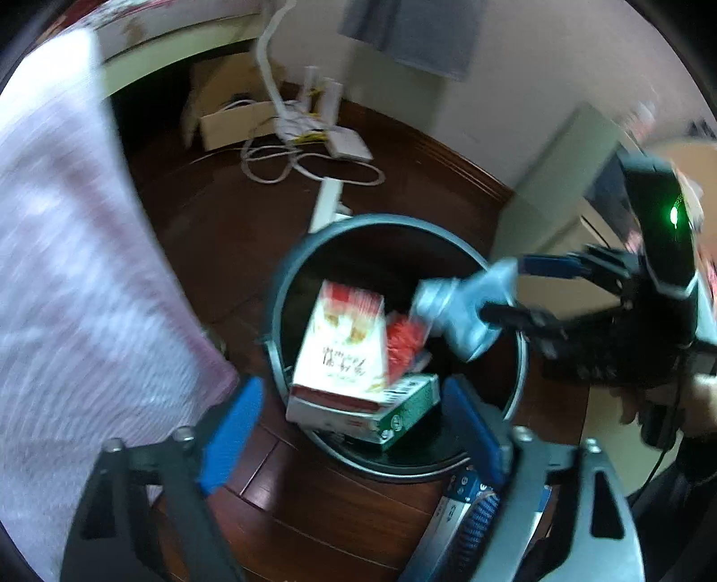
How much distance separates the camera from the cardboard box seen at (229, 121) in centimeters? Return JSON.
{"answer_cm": 53.0}
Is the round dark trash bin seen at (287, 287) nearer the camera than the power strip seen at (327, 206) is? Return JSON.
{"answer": true}
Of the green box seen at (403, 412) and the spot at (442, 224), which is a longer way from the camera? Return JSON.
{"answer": "spot at (442, 224)"}
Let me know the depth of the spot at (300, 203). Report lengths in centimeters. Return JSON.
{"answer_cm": 56.5}
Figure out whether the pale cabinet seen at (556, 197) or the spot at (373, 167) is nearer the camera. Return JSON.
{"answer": "pale cabinet seen at (556, 197)"}
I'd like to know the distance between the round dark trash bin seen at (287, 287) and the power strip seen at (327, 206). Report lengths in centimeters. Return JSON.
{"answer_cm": 32.5}
